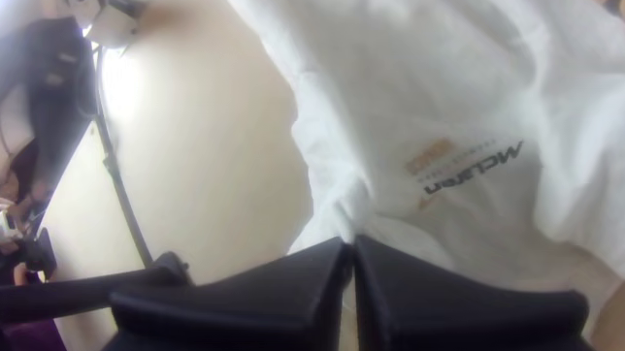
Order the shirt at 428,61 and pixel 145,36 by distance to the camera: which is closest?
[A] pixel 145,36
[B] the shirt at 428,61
B
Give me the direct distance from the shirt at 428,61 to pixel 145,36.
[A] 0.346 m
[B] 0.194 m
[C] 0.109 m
A
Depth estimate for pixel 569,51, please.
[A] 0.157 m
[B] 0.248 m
A
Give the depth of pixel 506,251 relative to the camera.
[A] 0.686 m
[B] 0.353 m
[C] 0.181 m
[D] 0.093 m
C
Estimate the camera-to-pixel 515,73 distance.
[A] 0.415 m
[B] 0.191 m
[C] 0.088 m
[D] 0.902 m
B
